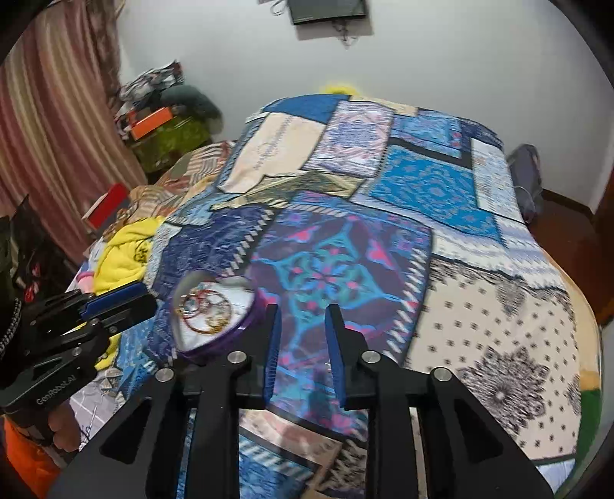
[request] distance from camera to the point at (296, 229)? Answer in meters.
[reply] 0.286
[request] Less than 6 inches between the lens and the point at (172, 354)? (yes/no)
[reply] No.
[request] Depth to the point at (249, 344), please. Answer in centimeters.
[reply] 8.5
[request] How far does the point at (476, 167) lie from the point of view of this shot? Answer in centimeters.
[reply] 42.3
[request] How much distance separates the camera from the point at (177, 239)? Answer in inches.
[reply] 15.0
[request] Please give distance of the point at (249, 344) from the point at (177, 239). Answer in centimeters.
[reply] 36.0
